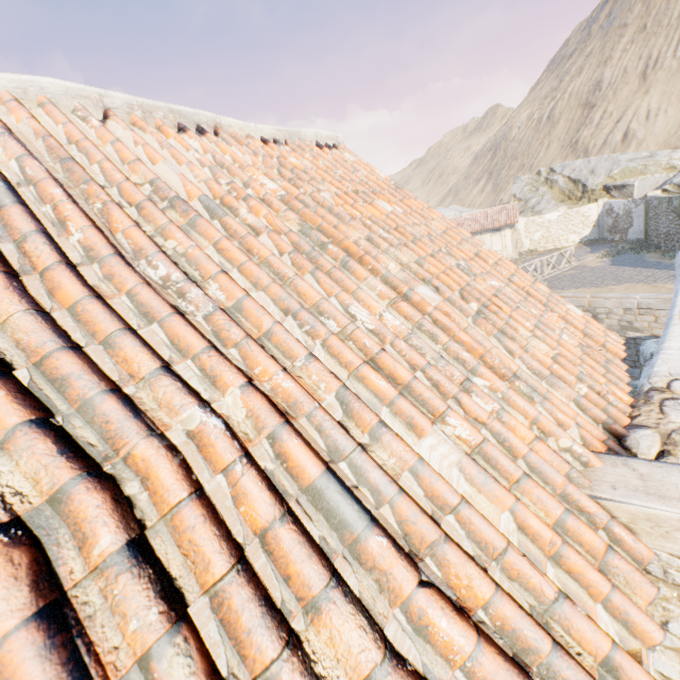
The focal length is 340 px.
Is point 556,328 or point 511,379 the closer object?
point 511,379

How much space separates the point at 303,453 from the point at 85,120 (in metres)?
2.65

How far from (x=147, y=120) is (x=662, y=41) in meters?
76.4

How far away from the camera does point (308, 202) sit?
2.87 meters

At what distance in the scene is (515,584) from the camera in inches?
50.4

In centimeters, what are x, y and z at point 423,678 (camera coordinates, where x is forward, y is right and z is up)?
(93, 23, -93)

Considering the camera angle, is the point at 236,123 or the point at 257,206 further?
the point at 236,123

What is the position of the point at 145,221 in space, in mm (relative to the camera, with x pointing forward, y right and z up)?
(1870, -1072, 652)

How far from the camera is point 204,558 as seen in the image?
2.96ft

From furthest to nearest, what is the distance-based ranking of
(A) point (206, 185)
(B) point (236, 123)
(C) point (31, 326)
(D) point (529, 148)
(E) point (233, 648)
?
1. (D) point (529, 148)
2. (B) point (236, 123)
3. (A) point (206, 185)
4. (C) point (31, 326)
5. (E) point (233, 648)

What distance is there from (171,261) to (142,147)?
127 centimetres

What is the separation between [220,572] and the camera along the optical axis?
89 centimetres

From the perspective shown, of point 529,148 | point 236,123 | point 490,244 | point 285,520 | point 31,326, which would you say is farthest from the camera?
point 529,148

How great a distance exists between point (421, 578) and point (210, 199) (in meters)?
2.28

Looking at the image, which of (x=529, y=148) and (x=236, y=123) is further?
(x=529, y=148)

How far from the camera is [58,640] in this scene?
70cm

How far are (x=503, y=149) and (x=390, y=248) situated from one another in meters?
85.8

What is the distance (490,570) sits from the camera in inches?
50.5

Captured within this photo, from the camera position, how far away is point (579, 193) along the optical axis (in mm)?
30672

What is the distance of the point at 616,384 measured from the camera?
2.82 meters

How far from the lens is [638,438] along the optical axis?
7.22ft

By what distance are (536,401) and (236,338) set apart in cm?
184

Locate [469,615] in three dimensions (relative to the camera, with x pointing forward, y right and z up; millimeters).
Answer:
(1103, 419, -894)
